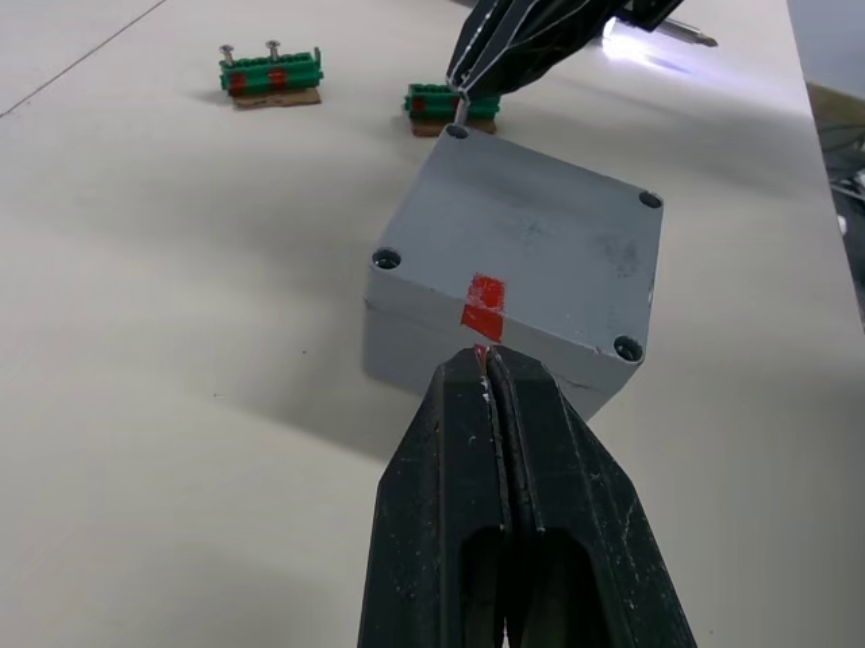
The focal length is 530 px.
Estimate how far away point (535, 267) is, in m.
0.151
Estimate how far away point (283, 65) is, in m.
0.254
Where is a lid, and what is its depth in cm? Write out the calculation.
Position in the image: (519, 257)
Edge pixels: (400, 207), (651, 301)
Apparent span = √((651 − 400)² + (301 − 207)²) = 268 px
True span ≈ 7.8 cm
Distance from the camera = focal length × true span ÷ apparent span = 530 × 7.8 ÷ 268 = 15.4 cm
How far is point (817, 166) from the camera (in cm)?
32.5
